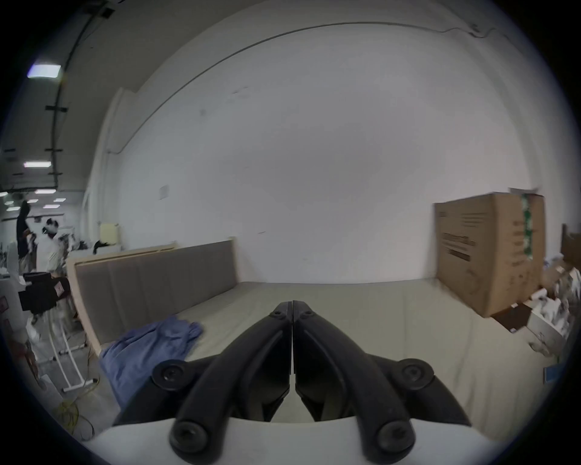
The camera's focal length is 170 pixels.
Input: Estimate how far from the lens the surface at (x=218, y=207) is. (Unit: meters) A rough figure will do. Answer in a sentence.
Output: The surface at (x=218, y=207) has a depth from the camera of 1.4 meters.
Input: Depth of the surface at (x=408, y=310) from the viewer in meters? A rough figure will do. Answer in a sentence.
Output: The estimated depth of the surface at (x=408, y=310) from the camera is 0.6 meters.
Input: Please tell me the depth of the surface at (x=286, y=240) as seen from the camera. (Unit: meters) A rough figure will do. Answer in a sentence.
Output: Along the camera's viewing axis, the surface at (x=286, y=240) is 1.2 meters out.
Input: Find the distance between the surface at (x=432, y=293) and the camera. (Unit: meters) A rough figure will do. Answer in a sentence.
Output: In camera coordinates, the surface at (x=432, y=293) has a depth of 0.7 meters.
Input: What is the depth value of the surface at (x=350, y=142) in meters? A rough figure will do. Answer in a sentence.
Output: The camera sees the surface at (x=350, y=142) at a depth of 1.0 meters.
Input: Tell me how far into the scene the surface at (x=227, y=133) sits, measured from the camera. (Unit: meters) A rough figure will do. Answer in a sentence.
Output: In this image, the depth of the surface at (x=227, y=133) is roughly 1.4 meters.
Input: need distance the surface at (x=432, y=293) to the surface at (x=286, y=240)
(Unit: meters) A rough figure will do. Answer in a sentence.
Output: Measured in 3D, the distance from the surface at (x=432, y=293) to the surface at (x=286, y=240) is 1.0 meters.
